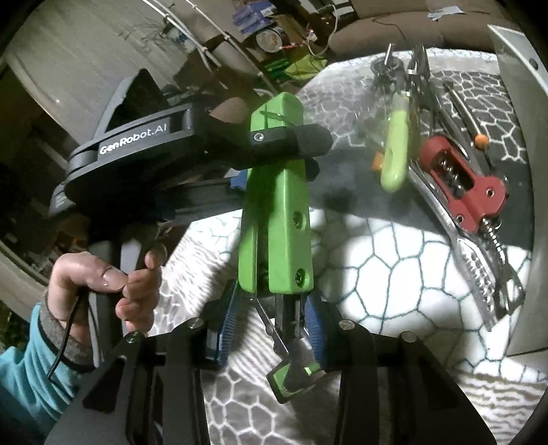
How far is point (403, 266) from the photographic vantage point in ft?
0.423

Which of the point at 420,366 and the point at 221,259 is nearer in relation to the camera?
the point at 420,366

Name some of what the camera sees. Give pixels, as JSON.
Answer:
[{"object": "red-framed corkscrew-like gadget", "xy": [465, 191]}, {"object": "lime-handled utensil", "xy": [395, 150]}, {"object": "flat metal grater", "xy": [482, 281]}]

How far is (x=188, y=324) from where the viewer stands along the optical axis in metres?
0.074

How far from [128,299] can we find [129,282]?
12mm

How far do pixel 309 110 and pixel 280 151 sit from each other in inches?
11.87

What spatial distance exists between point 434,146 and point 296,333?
0.165 metres

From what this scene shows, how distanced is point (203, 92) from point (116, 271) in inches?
42.52

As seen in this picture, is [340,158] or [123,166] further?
[340,158]

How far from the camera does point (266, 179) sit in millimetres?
109

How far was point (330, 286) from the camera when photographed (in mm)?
156

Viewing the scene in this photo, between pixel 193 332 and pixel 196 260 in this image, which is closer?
pixel 193 332

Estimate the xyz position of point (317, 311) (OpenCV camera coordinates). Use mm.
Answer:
(19, 39, 87)

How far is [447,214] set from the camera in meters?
0.101

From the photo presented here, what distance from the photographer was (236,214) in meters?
0.289

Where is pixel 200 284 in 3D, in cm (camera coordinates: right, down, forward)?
(-9.4, 7.9, 25.4)

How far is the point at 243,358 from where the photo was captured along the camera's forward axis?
16.0 centimetres

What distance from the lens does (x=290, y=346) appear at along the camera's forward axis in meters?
0.101
